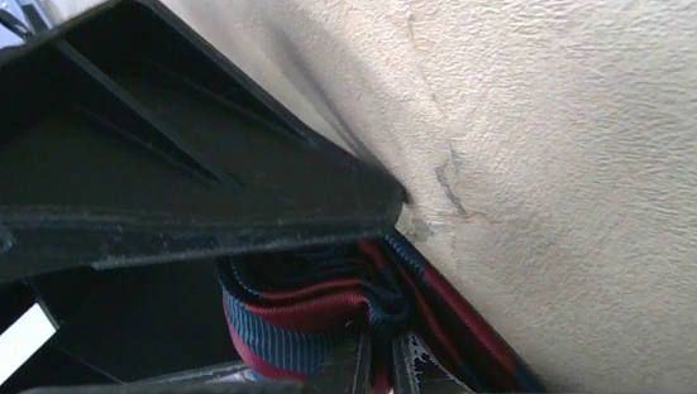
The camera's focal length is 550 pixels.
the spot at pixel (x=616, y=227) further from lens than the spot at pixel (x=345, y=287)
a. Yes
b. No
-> b
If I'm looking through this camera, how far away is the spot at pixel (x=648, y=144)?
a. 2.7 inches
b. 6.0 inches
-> a
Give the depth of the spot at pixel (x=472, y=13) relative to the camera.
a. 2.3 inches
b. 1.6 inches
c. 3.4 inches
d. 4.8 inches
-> c
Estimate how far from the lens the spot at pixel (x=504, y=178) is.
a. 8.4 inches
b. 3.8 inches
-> b
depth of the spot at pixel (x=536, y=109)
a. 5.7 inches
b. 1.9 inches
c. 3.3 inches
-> c
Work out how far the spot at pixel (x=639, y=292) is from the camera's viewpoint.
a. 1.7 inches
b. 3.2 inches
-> b
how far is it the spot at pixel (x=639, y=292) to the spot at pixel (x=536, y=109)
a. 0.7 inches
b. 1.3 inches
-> b
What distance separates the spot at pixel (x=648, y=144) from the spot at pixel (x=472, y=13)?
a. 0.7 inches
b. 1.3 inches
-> b
